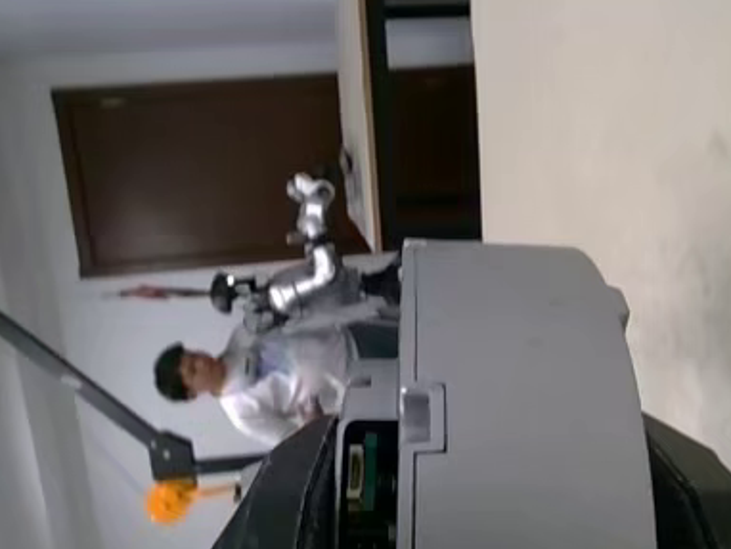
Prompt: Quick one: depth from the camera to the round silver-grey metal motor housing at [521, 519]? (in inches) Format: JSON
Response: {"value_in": 2.7}

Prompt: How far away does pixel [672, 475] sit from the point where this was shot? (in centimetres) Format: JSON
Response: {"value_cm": 7.7}

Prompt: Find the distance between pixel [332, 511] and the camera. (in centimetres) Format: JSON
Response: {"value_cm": 7.9}

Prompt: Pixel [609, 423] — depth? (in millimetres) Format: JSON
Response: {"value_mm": 73}

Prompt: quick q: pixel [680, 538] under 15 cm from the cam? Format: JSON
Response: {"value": true}

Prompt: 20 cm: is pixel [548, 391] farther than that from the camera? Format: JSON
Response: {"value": false}

